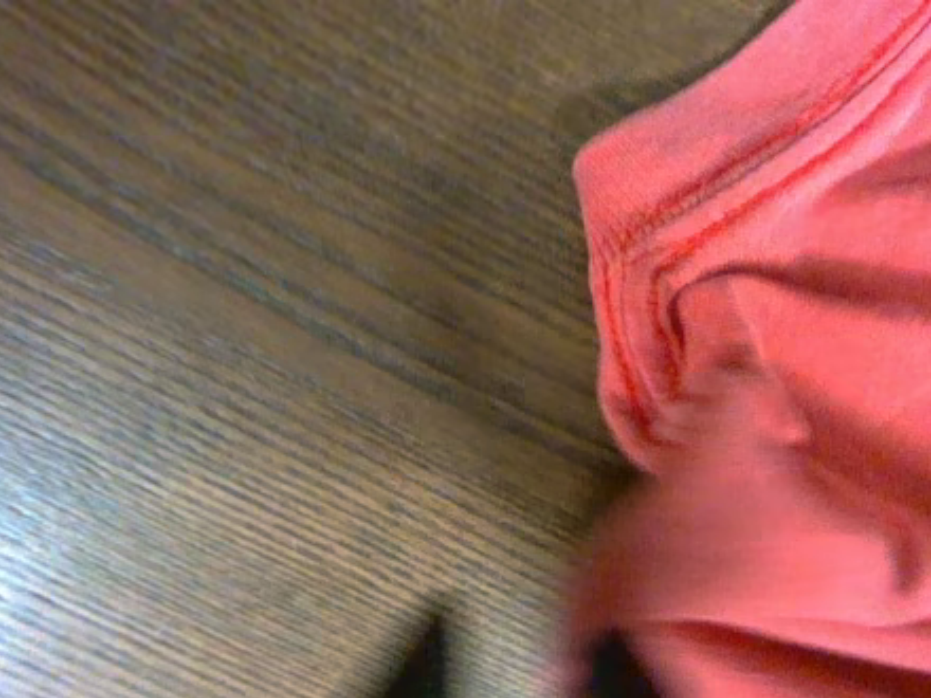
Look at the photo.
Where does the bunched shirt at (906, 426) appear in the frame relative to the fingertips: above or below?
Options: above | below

above

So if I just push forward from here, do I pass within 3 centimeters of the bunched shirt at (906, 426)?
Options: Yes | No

No

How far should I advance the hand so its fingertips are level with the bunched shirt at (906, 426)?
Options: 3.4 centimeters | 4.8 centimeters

3.4 centimeters

